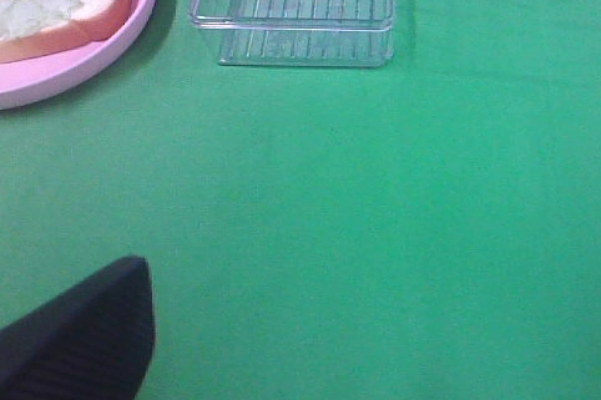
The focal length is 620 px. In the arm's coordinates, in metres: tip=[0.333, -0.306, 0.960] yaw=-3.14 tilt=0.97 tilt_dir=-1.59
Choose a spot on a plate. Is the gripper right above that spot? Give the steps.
Plate: pixel (24, 81)
Spot straight below the gripper: below the picture
Offset right in the picture: about -0.230 m
Offset up in the picture: about 0.228 m
Picture right, in the arm's axes = (cos(yaw), sin(yaw)) = (cos(-3.14), sin(-3.14)) = (-1.000, -0.002)
Picture up, in the arm's axes = (-sin(yaw), cos(yaw)) = (0.002, -1.000)
Move = offset right * picture right + offset up * picture up = -0.230 * (-1.000, -0.002) + 0.228 * (0.002, -1.000) = (0.230, -0.228) m
Target = tip + move = (0.333, -0.306) + (0.230, -0.228) = (0.563, -0.534) m
Length of the move = sqrt(0.230^2 + (-0.228)^2) = 0.324 m
Lined up (within 0.02 m)? 0.324 >= 0.02, so no
